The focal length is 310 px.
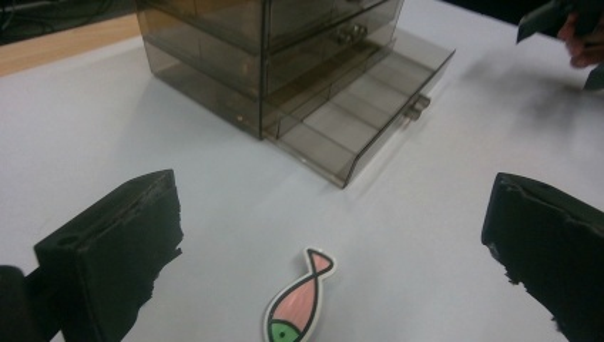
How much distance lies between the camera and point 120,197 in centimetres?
7.0

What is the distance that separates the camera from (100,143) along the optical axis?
21.9 centimetres

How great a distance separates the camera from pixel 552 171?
0.262 m

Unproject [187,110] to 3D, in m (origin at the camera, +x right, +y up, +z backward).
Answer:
(-0.095, 0.050, -0.256)

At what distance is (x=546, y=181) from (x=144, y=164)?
0.312 m

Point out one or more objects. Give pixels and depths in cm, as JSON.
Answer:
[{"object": "flat fish-shaped sticker", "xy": [301, 298], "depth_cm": 15.5}]

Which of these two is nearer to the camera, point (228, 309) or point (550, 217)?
point (550, 217)

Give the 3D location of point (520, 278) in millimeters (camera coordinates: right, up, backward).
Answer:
(54, -26, -75)

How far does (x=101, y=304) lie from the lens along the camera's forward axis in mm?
58

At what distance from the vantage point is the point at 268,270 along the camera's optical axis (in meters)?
0.171

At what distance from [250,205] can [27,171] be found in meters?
0.143

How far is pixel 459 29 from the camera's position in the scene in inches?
18.16

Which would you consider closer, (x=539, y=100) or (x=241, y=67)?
(x=241, y=67)

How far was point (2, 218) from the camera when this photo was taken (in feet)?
0.564

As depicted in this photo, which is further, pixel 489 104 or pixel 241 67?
pixel 489 104

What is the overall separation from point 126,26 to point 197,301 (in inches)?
12.75

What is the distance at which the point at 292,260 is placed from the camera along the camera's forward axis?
178 millimetres

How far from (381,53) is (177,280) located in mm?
319
